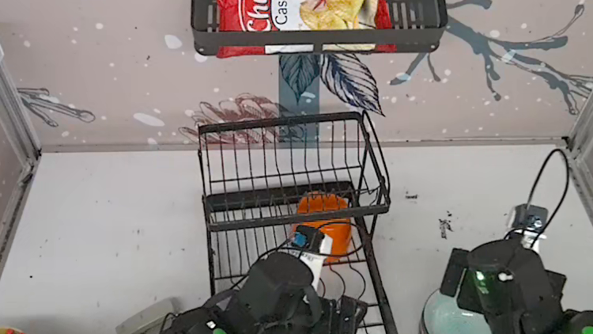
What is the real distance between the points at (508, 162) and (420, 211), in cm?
24.1
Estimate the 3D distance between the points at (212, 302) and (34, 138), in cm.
79.5
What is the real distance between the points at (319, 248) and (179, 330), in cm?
22.1
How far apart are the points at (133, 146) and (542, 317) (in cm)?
93.1
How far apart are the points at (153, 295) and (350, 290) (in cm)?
34.5
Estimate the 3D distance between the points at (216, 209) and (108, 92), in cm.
33.4
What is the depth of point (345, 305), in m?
0.71
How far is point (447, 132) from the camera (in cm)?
126.5
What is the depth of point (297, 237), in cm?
70.4
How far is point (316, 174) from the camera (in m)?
0.93
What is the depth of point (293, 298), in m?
0.61
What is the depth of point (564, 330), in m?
0.56
